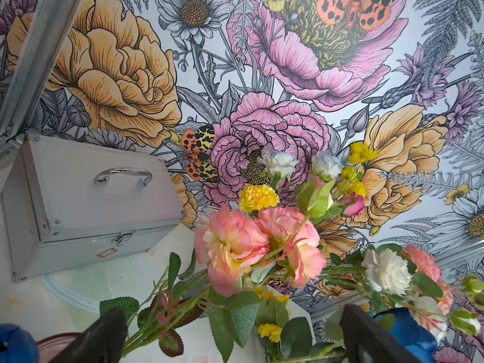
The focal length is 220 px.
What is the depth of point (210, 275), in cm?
18.0
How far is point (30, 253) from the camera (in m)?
0.315
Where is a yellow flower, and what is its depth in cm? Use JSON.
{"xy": [259, 197], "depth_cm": 38.9}
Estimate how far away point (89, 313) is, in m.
0.404
